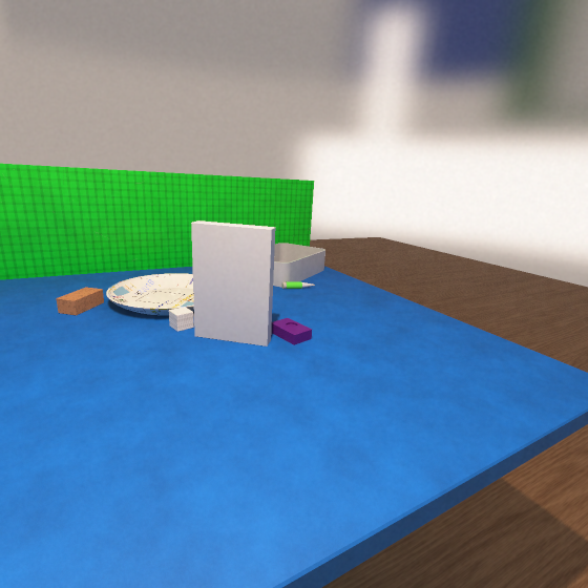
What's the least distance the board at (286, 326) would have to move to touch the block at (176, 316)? 13.8 cm
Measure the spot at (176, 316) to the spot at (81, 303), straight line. 21.0 cm
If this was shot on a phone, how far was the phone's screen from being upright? 18 deg
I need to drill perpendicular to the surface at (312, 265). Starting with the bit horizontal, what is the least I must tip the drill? 0 deg
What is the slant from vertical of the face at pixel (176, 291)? 88 deg
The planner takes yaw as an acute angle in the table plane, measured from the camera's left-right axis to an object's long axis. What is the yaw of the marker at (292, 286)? 14 deg
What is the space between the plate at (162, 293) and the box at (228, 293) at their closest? 5.6 cm
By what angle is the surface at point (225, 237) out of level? 90 deg
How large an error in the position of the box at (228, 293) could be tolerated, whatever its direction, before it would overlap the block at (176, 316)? 2.0 cm
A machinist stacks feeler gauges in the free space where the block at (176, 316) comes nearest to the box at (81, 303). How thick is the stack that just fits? 18.3 cm
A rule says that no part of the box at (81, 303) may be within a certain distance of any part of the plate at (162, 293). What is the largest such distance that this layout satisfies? 0.9 cm
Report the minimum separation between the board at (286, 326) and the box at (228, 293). 2.1 cm
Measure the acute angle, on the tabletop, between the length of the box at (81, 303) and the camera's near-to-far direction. 10 deg
